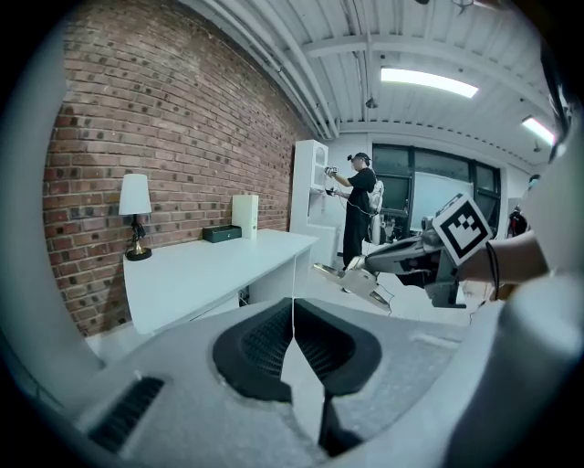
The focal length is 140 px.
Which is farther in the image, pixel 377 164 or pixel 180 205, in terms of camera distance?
pixel 377 164

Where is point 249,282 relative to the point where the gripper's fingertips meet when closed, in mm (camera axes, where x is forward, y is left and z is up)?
(355, 162, -129)

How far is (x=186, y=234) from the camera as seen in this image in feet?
2.499

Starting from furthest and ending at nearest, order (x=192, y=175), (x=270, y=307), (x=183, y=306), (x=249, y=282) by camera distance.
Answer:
(x=192, y=175), (x=249, y=282), (x=183, y=306), (x=270, y=307)

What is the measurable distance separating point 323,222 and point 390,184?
1763mm

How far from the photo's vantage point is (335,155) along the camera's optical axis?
2.743 metres

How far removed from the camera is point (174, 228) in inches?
26.97

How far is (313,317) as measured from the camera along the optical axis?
0.082 m

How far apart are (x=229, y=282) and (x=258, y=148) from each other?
4.224ft

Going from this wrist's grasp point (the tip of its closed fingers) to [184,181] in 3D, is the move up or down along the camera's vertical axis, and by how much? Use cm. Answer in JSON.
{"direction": "up", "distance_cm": 36.5}

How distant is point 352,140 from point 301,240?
2.817m

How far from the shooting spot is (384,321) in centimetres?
6.4

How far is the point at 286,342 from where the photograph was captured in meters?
0.093

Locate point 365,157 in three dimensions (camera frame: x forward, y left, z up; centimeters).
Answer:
(134.2, -82.2, 84.0)

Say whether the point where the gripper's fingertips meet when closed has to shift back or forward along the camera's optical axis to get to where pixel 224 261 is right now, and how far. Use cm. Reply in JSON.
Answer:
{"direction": "forward", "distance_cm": 46.8}

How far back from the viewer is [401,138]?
2079 mm

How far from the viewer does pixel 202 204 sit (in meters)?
0.835

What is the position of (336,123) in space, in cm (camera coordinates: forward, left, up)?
(240.0, -92.0, 228.3)

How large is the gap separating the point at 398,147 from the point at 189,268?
154.90 inches

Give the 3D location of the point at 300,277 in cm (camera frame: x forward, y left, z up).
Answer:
(123.9, -7.5, -42.1)

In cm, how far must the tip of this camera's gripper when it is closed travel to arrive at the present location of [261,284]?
115.2

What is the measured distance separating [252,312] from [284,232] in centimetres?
124.7

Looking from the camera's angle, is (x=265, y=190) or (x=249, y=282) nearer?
(x=249, y=282)

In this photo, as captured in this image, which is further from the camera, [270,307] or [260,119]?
[260,119]

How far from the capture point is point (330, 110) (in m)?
2.110

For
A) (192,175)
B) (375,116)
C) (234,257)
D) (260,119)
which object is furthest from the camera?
(375,116)

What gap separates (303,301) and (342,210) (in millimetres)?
2733
